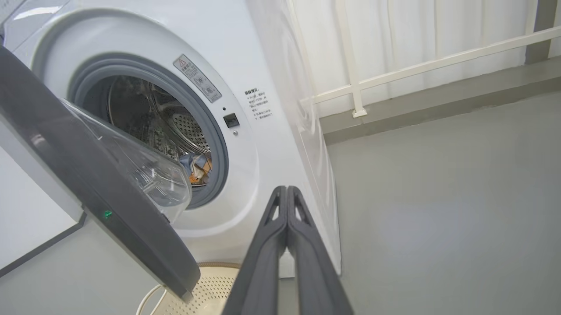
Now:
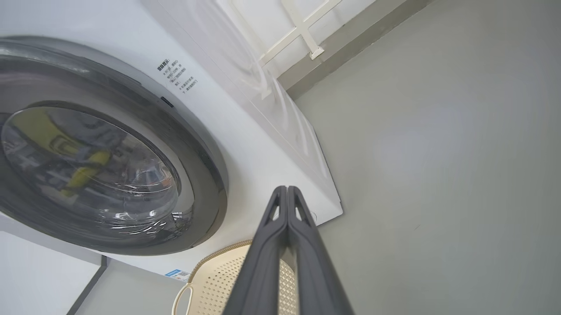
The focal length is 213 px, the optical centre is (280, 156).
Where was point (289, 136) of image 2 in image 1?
[319, 185]
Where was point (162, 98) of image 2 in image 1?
[233, 114]
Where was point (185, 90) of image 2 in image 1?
[258, 117]
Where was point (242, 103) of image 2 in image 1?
[298, 145]
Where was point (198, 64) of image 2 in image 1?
[280, 101]
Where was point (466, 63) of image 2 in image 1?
[498, 179]
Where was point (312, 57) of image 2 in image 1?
[354, 115]
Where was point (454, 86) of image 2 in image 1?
[481, 196]
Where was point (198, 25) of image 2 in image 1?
[286, 65]
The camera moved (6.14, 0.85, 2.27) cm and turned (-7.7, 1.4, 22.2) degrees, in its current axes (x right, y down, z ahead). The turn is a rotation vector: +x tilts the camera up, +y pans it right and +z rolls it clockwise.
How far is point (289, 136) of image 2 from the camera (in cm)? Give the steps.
Same point in image 1: (319, 185)
Lens distortion: small
Corrected for the turn = (319, 185) rotated by (7.7, -1.4, -22.2) degrees = (316, 141)
Disparity in x = 316 - 289 = 27 px
Pixels from centre = 316 - 280 = 36 px
Depth = (focal length * move right - pixels from centre * move ahead) / disparity = (213 * 6.14 - 36 * 2.27) / 27 = (1307.82 - 81.72) / 27 = 1226.1 / 27 = 45.4 cm
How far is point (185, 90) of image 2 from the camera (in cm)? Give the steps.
Same point in image 1: (258, 117)
Lens distortion: small
Corrected for the turn = (258, 117) rotated by (7.7, -1.4, -22.2) degrees = (233, 100)
Disparity in x = 233 - 185 = 48 px
Pixels from centre = 233 - 280 = -47 px
Depth = (focal length * move right - pixels from centre * move ahead) / disparity = (213 * 6.14 - (-47) * 2.27) / 48 = (1307.82 - (-106.69)) / 48 = 1414.51 / 48 = 29.5 cm
